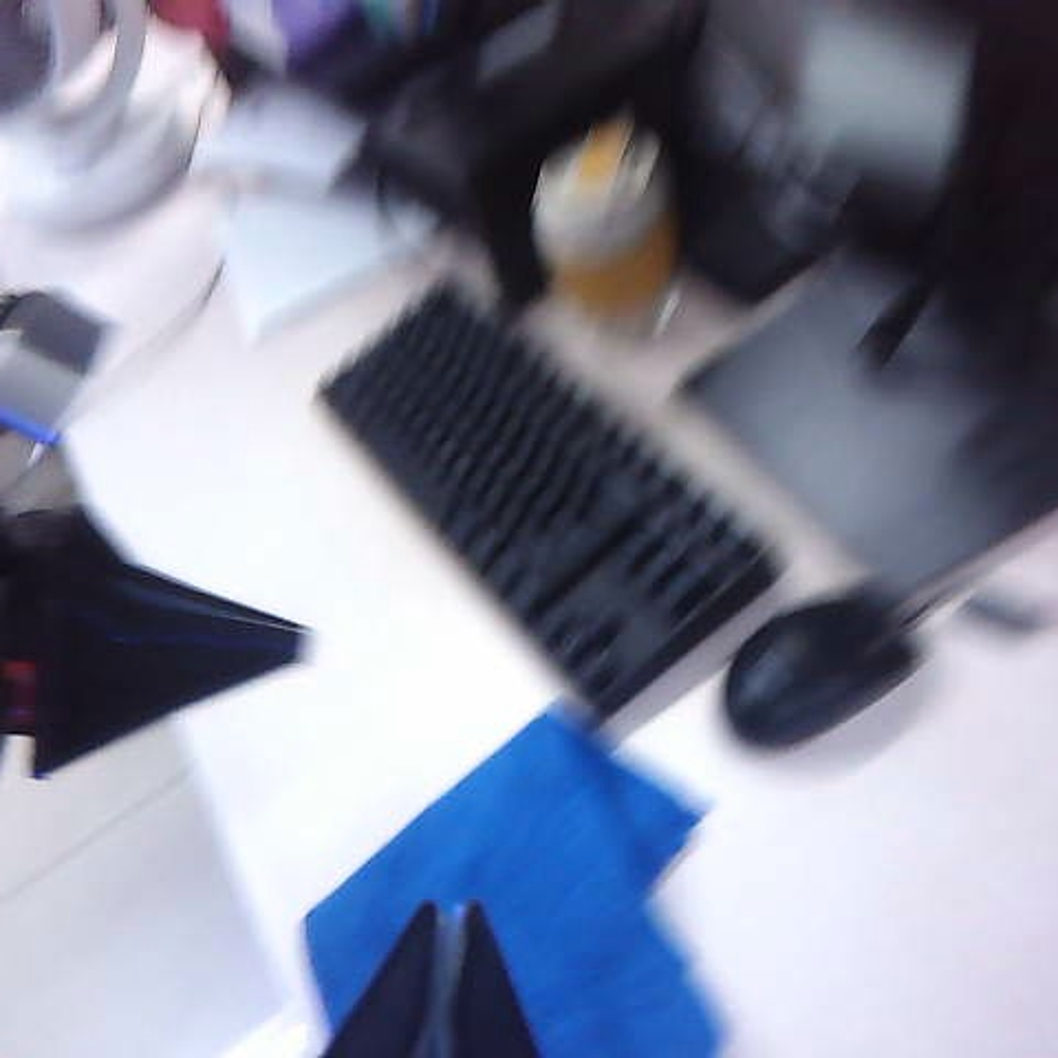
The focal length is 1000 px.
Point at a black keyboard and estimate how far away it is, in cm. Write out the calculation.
Location: (605, 552)
Edges: (464, 557), (618, 422)
Span in the image = √((618 - 464)² + (557 - 422)²) = 205 px
Real span ≈ 12.7 cm
Depth = focal length × real span / span in the image = 1000 × 12.7 / 205 = 62.0 cm
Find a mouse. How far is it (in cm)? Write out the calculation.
Location: (829, 655)
Edges: (725, 711), (904, 621)
Span in the image = √((904 - 725)² + (711 - 621)²) = 200 px
Real span ≈ 10.2 cm
Depth = focal length × real span / span in the image = 1000 × 10.2 / 200 = 51.0 cm
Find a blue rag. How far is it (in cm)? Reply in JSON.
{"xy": [552, 836], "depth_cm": 48.6}
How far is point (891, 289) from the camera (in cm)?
67.0
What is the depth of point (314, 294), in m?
0.869
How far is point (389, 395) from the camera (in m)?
0.716
